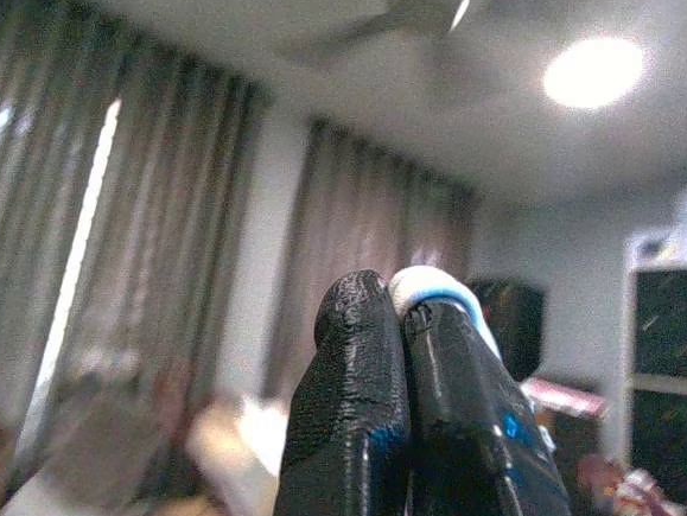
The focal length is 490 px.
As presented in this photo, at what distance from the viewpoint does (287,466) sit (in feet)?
0.210

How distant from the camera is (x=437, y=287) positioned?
9.0 cm

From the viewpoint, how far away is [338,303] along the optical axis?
0.273 ft

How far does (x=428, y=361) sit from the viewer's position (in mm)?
70

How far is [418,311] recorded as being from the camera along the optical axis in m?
0.082

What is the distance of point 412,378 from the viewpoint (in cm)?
6.9

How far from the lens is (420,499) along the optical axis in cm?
6.4

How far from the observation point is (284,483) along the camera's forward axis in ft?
0.206

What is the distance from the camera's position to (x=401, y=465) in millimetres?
62
